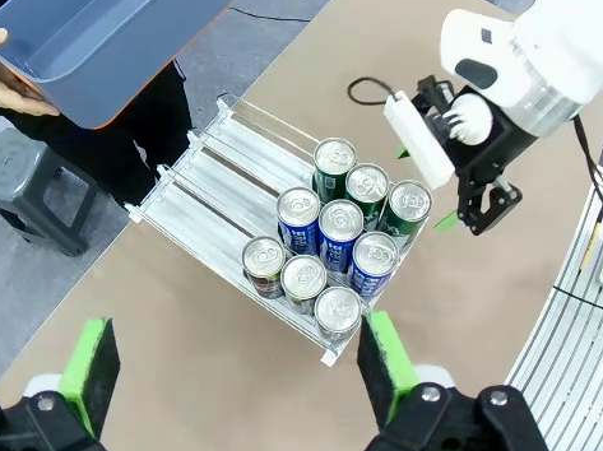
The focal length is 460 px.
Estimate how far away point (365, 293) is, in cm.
53.2
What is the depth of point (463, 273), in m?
0.590
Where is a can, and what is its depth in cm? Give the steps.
Pixel: (339, 241)
Opposite edges: (320, 236), (358, 236)
Apparent size = 358 - 320 = 38 px
Physical size ≈ 4.3 cm
Distance from the camera = focal length · physical size / apparent size = 460 · 4.3 / 38 = 52.1 cm
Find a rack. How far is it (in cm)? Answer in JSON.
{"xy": [213, 191], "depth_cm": 70.5}
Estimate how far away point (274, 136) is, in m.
0.735
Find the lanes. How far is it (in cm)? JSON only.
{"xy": [226, 158], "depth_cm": 72.7}
